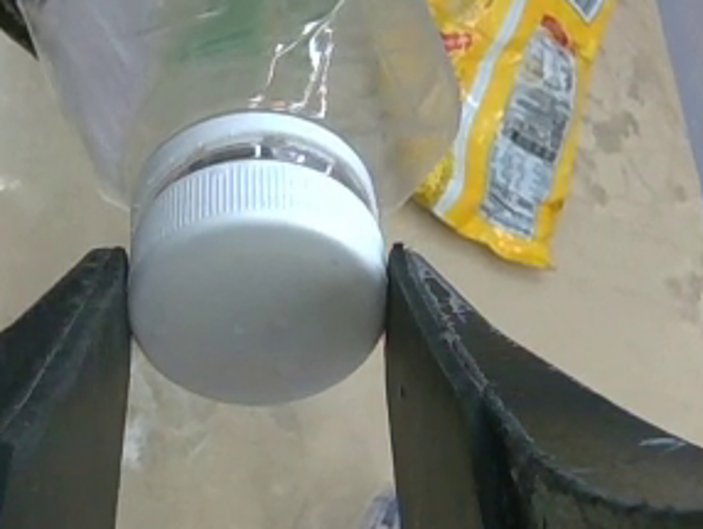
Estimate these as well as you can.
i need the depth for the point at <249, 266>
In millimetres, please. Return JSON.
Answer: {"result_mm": 135}
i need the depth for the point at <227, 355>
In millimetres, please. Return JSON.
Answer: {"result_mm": 143}
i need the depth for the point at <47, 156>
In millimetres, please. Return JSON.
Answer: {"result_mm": 505}
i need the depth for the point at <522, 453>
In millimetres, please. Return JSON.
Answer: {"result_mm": 78}
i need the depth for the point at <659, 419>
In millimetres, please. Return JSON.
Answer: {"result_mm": 687}
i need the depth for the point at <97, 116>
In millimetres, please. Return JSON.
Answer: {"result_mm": 175}
